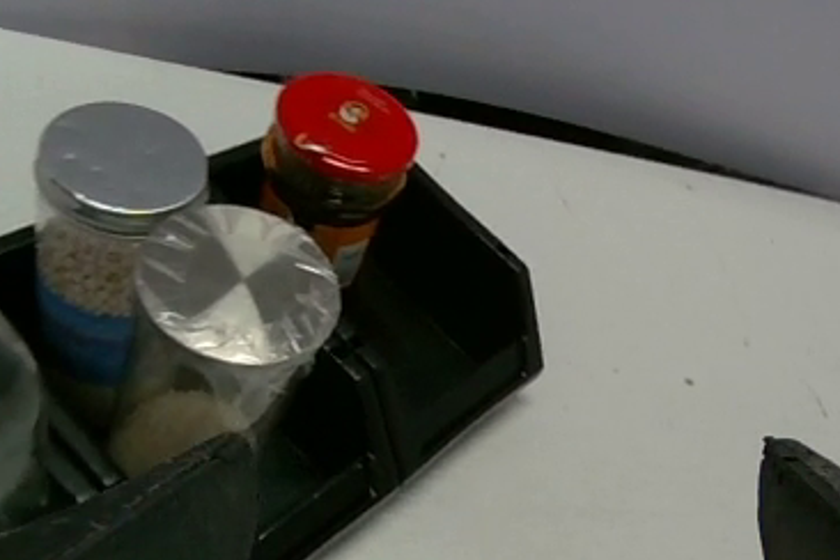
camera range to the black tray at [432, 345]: 52.6 cm
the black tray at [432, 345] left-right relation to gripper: Left
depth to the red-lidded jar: 39.3 cm
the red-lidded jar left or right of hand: Left
